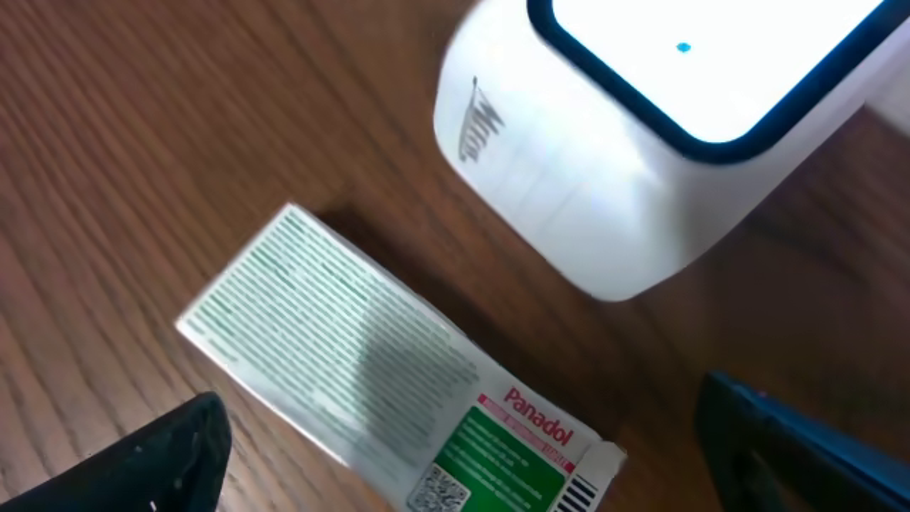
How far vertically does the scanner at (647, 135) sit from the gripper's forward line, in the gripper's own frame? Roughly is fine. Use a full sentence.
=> In the tool frame, the up-or-down offset from the tool line to the scanner at (647, 135) is 5 cm up.
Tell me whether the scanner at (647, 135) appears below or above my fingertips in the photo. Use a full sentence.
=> In the photo, the scanner at (647, 135) is above the fingertips.
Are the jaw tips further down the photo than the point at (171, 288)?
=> Yes.
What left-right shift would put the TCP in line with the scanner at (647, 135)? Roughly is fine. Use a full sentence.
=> Laterally, the scanner at (647, 135) lies away from the gripper tips by 5 cm right.
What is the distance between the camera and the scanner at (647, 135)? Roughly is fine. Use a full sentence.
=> Measured from the camera, the scanner at (647, 135) is 11 cm away.
